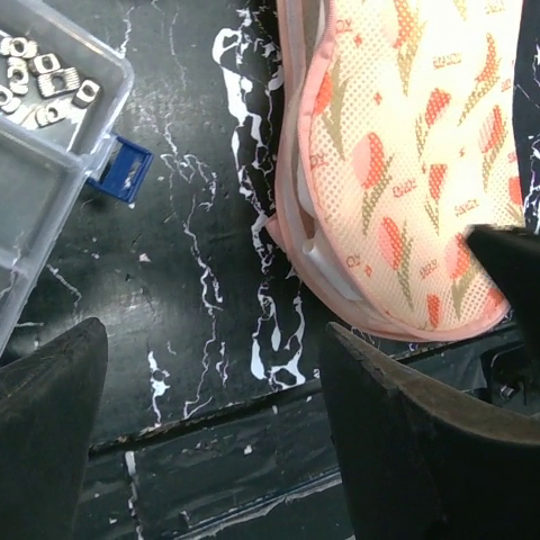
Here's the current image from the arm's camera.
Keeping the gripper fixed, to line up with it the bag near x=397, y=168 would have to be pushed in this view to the left.
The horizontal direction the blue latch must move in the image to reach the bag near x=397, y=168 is right.
